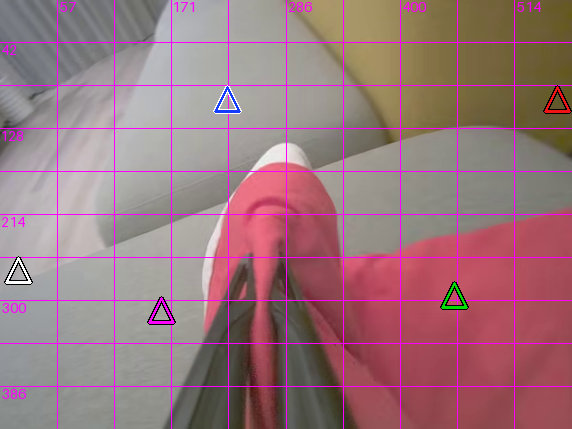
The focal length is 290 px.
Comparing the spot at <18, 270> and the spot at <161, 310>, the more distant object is the spot at <18, 270>.
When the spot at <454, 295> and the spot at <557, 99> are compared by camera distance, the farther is the spot at <557, 99>.
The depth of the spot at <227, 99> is 58 cm.
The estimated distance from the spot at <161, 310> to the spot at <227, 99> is 44 cm.
